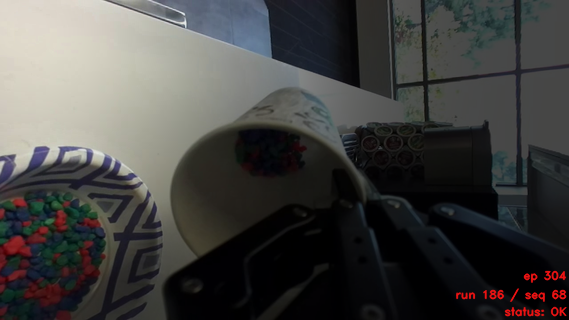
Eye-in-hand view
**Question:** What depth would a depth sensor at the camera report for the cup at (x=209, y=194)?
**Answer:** Roughly 18.0 cm.

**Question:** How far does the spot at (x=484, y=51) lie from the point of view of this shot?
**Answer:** Roughly 370.7 cm from the viewpoint.

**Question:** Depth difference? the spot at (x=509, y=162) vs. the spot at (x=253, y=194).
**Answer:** It's 356.6 cm farther away.

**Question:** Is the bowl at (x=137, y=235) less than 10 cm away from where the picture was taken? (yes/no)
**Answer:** no

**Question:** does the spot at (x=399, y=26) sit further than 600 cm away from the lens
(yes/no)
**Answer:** no

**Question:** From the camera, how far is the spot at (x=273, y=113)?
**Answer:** 15.2 cm, roughly.

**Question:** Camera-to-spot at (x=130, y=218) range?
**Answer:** 26.7 cm.

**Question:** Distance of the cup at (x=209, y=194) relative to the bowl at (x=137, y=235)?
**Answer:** It's about 12.9 cm.

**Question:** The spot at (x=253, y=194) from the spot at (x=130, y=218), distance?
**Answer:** I get 12.8 cm.

